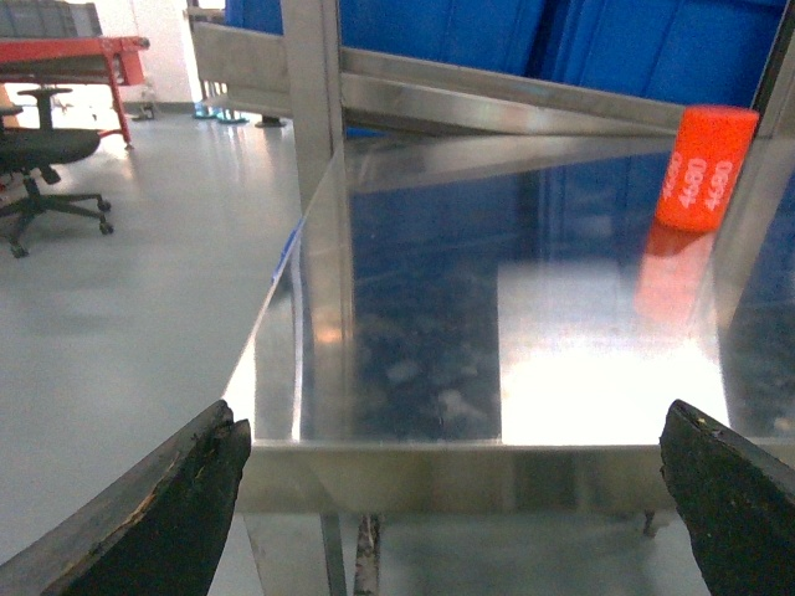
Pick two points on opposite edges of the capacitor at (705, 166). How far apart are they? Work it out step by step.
True span ~ 4.7 cm
Edges: (671, 155), (736, 177)
Apparent span = sqrt((736 - 671)**2 + (177 - 155)**2) = 69 px
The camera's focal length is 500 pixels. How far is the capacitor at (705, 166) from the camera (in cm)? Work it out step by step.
Distance = focal length * true span / apparent span = 500 * 4.7 / 69 = 34.1 cm
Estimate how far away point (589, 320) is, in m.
0.27
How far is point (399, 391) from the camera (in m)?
0.22
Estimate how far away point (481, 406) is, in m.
0.21
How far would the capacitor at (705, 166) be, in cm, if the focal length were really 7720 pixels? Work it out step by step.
Distance = focal length * true span / apparent span = 7720 * 4.7 / 69 = 525.9 cm
